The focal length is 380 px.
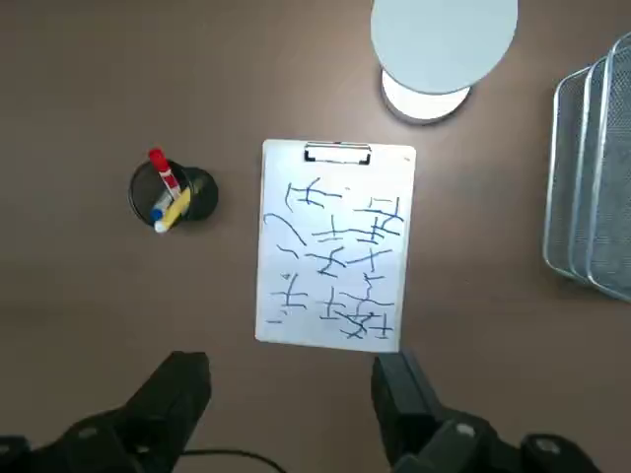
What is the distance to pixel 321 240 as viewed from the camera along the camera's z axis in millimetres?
569

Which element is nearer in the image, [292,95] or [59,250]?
[292,95]

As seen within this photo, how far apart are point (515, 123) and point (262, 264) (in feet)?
1.355

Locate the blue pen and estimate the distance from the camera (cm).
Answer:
(157, 214), 47.6 cm

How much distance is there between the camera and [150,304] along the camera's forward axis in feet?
2.019

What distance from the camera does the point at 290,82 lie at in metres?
0.551

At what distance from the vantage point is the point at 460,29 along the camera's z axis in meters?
0.315

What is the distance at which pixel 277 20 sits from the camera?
54.4cm

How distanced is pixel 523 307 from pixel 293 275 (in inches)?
13.37

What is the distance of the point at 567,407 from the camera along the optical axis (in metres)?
0.560

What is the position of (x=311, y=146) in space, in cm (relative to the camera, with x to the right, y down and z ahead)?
(-1.1, -13.7, 55.3)

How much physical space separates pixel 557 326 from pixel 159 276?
608mm

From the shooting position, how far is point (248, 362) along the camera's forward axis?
1.992 feet

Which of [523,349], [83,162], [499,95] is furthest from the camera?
[83,162]

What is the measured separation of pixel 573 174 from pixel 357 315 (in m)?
0.336

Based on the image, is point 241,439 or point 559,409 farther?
point 241,439

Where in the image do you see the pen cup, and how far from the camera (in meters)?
(173,192), 0.514 meters

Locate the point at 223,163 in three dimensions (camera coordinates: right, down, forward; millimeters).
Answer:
(-144, -117, 576)

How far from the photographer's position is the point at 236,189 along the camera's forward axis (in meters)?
0.578
